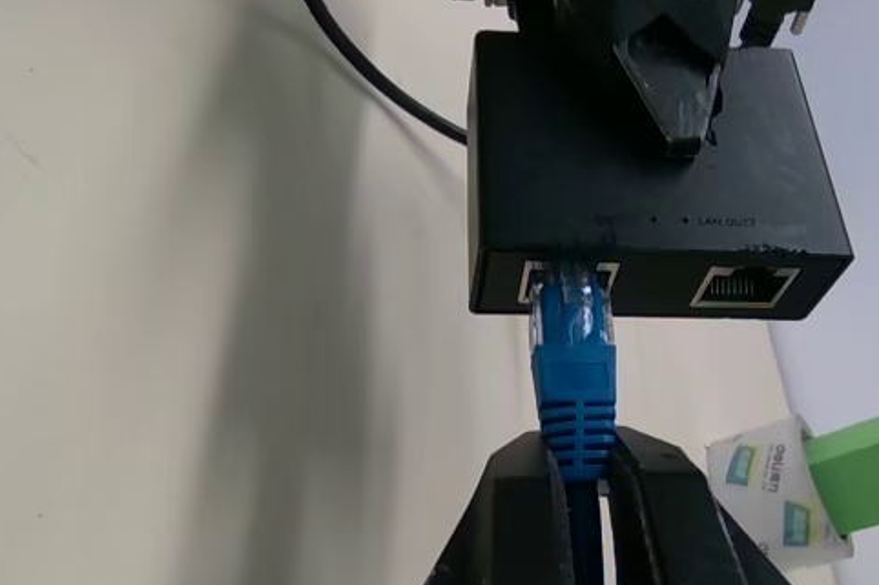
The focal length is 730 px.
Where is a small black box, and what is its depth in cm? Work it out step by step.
Location: (723, 234)
Endpoints: (471, 172), (830, 181)
Size in pixels = √((830 − 471)² + (181 − 172)²) = 359 px
Actual size ≈ 5.6 cm
Distance = focal length × actual size / size in pixels = 730 × 5.6 / 359 = 11.4 cm
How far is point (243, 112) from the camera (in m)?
0.197
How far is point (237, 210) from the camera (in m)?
0.181
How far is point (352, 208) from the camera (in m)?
0.222
